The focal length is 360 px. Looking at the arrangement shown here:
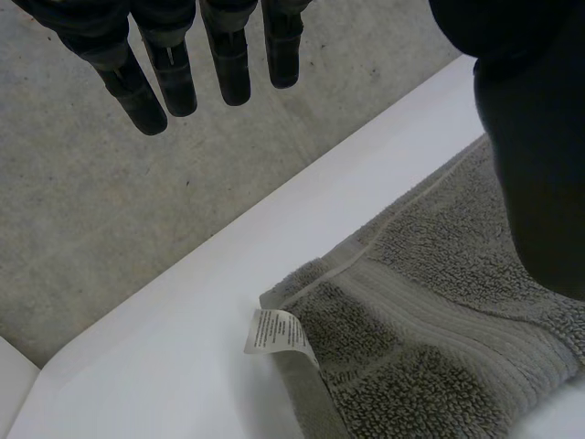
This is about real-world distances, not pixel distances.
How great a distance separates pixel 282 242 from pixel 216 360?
0.17m

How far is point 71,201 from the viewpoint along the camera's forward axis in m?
0.54

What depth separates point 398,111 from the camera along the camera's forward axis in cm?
65.8

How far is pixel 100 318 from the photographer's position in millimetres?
585

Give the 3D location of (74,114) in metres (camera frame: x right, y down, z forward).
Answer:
(-0.323, -0.159, 0.525)

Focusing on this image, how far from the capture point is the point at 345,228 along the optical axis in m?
0.39

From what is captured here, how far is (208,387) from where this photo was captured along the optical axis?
0.29 metres

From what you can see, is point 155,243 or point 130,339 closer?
point 130,339

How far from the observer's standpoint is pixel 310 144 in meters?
0.68

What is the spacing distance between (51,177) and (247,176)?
0.981 feet

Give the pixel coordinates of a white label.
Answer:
[275, 332]

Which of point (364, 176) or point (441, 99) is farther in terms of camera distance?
point (441, 99)

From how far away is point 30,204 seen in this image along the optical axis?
1.720 feet

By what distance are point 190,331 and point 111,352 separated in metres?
0.14

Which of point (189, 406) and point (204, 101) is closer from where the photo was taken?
point (189, 406)

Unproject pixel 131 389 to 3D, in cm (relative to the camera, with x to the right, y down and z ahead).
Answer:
(-15.9, 16.4, 35.0)

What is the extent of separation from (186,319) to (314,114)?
1.433 ft

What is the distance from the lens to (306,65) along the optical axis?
647 millimetres

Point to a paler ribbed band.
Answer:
(439, 315)
